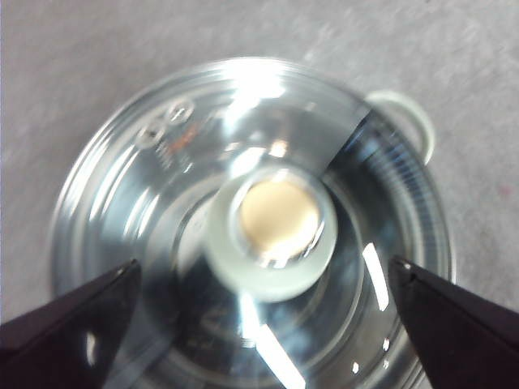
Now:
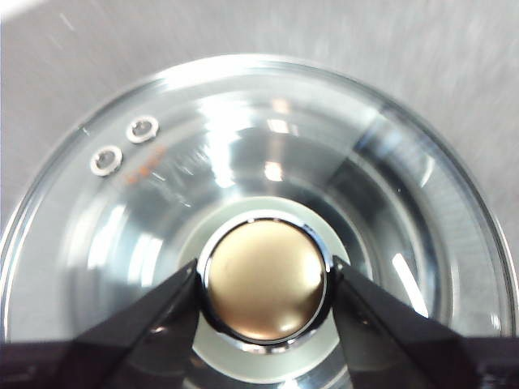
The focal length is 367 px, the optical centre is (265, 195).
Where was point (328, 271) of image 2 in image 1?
moved
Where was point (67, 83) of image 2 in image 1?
[52, 39]
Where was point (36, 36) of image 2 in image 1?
out of view
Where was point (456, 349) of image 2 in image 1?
on the gripper
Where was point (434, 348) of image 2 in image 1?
on the gripper
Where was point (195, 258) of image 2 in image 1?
moved
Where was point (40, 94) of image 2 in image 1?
[23, 48]
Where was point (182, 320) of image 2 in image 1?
on the gripper
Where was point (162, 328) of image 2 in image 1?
on the gripper
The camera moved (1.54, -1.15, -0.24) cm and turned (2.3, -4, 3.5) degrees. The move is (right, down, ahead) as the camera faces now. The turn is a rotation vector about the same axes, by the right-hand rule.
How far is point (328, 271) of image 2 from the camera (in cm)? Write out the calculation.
Same point in image 1: it moved, so can't triangulate
Depth by eye ≈ 11.1 cm
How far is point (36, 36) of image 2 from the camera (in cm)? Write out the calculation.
Same point in image 1: out of view, so can't triangulate
Depth by eye ≈ 45.9 cm
